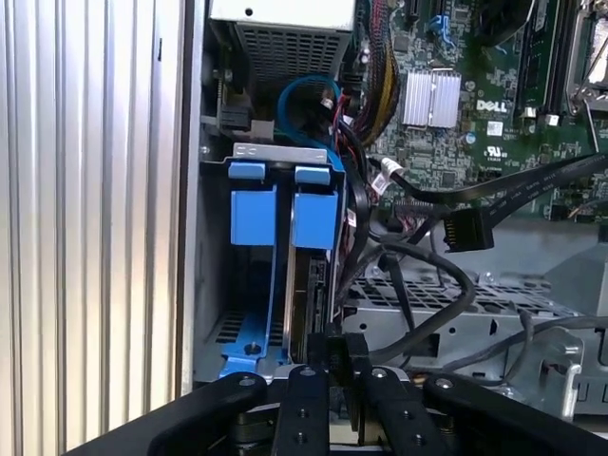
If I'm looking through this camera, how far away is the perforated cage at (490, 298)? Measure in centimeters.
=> I'd say 29 centimeters.
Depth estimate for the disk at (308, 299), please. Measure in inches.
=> 7 inches from the camera.
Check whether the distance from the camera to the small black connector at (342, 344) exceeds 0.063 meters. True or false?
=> true
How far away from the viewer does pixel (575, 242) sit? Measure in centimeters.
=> That's 34 centimeters.
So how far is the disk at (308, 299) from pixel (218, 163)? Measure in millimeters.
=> approx 80 millimeters
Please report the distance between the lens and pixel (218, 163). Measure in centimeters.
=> I'd estimate 18 centimeters.
